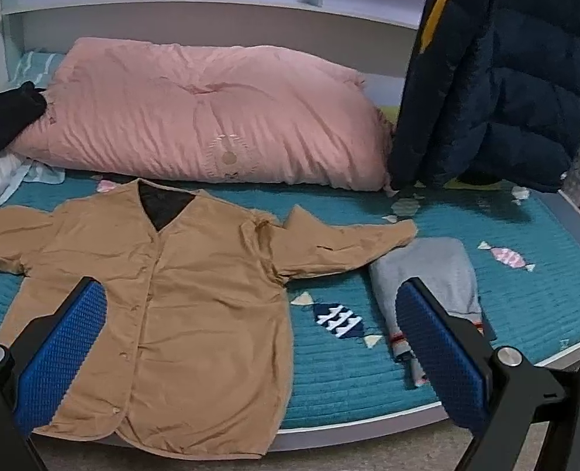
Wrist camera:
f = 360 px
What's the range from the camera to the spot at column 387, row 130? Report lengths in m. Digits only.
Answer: 0.879
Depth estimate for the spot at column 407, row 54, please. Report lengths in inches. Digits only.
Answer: 52.1
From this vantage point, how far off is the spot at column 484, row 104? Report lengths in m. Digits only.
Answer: 0.684
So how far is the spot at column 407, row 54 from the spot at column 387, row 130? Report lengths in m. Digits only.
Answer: 0.696
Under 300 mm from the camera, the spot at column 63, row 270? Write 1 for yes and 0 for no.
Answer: 0
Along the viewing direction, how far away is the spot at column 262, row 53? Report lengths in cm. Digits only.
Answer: 94.1
